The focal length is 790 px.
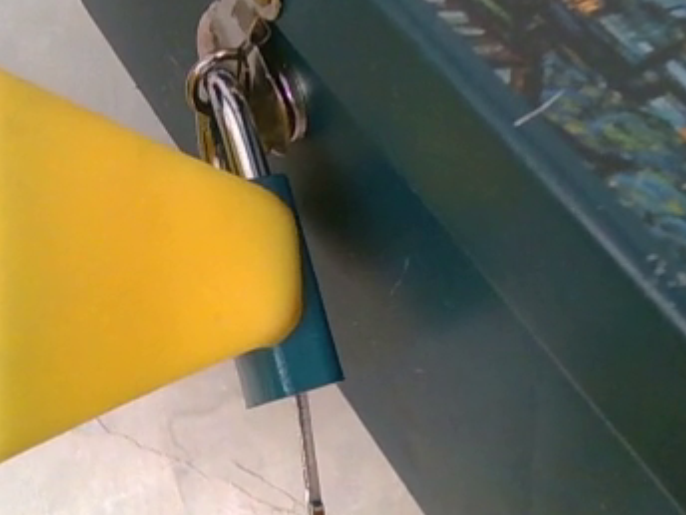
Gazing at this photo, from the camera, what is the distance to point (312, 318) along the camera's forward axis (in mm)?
90

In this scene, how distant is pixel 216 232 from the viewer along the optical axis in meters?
0.08

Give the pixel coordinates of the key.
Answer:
(312, 482)

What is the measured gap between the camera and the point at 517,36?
0.07m

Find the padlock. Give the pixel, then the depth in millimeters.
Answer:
(300, 360), 88 millimeters

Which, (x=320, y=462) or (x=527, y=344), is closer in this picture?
(x=527, y=344)

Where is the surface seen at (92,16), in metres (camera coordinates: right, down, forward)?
(-0.073, -0.070, 0.227)

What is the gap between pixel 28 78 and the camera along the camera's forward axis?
0.788ft

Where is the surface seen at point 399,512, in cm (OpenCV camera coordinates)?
(1.2, 5.5, 16.9)

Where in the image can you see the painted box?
(647,94)

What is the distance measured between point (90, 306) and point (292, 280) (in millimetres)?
26

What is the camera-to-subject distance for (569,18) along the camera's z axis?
67 mm

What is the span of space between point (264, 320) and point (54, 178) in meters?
0.03

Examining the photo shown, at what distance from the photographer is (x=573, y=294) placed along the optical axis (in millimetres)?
62

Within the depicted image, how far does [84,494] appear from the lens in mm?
191

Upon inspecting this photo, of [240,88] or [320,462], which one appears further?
[320,462]

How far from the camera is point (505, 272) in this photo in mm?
70

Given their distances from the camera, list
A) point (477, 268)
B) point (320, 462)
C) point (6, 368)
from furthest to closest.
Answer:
1. point (320, 462)
2. point (477, 268)
3. point (6, 368)

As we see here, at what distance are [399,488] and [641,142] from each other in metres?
0.13

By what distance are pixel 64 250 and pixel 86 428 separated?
0.15 metres
